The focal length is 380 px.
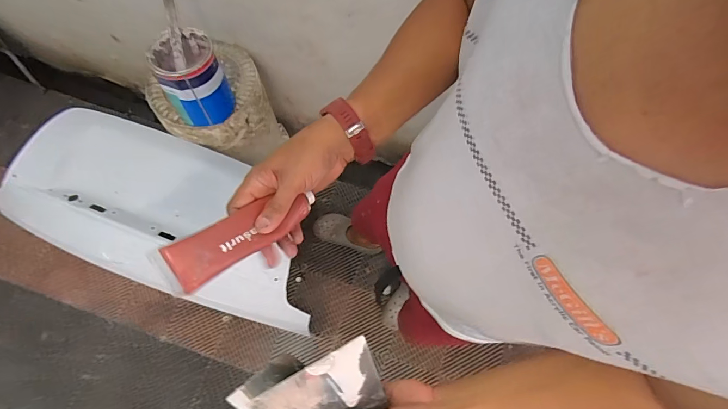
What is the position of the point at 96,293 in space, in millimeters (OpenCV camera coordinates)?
(-1020, 339, 1446)

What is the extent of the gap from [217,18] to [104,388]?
1319 mm

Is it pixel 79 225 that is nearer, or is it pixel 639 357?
pixel 639 357

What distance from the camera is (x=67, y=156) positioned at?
1.149 metres

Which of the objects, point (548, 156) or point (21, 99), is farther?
point (21, 99)

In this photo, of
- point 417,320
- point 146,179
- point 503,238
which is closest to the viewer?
point 503,238

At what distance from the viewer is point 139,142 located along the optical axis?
1.161m

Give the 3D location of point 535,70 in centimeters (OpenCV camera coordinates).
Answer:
(10.9, -8.4, 24.0)

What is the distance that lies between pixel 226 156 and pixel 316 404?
901 mm

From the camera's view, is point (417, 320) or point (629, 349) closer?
point (629, 349)

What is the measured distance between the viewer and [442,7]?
399 mm

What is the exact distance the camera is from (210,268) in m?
0.370

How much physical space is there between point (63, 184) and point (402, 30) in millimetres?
1192

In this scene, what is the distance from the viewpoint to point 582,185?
0.232 metres

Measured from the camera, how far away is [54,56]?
1625mm

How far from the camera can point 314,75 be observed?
1.251m

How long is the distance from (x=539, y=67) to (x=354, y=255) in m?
1.302

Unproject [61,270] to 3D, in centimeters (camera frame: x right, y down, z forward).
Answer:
(-116.2, 25.4, 146.1)

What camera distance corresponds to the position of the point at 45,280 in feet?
4.752

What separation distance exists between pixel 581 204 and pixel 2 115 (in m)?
2.292

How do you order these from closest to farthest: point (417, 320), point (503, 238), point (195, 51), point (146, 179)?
point (503, 238) < point (417, 320) < point (195, 51) < point (146, 179)

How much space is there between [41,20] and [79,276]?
95.3cm

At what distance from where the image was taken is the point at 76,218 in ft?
3.601
